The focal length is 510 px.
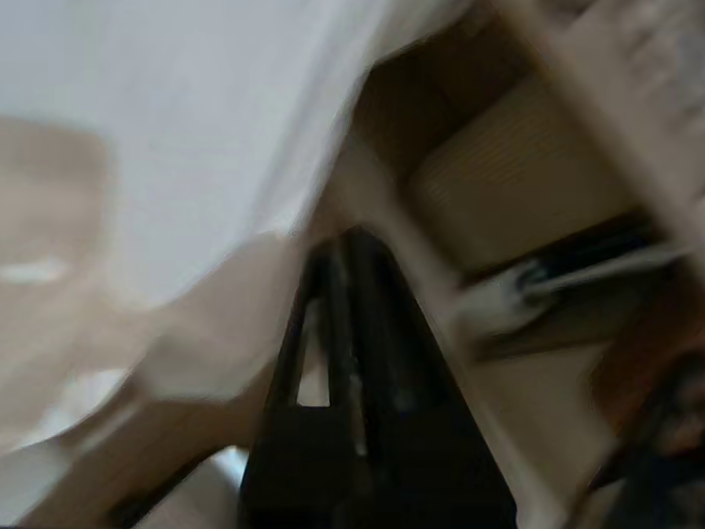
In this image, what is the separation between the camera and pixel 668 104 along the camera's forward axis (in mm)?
639

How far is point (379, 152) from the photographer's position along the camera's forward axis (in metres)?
1.023

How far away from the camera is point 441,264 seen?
1013 millimetres

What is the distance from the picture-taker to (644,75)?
630 mm

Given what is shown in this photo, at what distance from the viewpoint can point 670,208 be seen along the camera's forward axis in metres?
0.620

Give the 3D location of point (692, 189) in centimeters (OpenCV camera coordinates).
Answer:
(39.7, -8.8, 63.5)

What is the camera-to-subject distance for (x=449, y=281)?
3.327 feet

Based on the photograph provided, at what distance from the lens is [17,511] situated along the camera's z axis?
0.606 meters

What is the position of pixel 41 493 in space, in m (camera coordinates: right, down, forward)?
(-0.418, 0.309, 0.639)

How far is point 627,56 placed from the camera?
62.7 cm

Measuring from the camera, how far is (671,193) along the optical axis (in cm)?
62.3

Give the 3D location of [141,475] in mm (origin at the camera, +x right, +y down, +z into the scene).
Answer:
(-303, 303, 699)
